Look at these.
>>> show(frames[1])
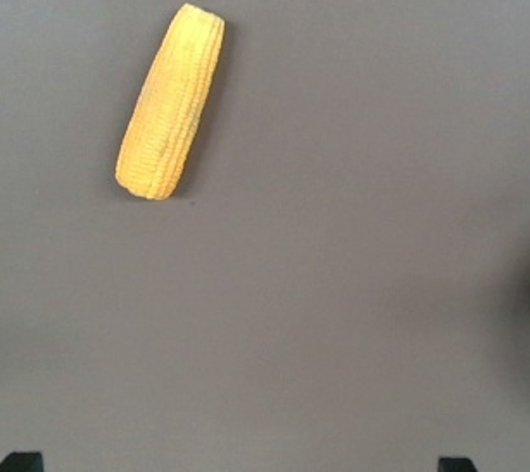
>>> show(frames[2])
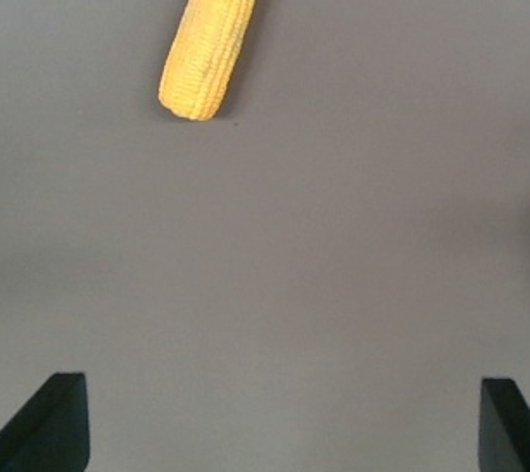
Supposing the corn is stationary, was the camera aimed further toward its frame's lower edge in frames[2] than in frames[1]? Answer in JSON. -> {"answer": "yes"}
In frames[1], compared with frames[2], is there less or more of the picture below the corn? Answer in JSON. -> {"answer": "less"}
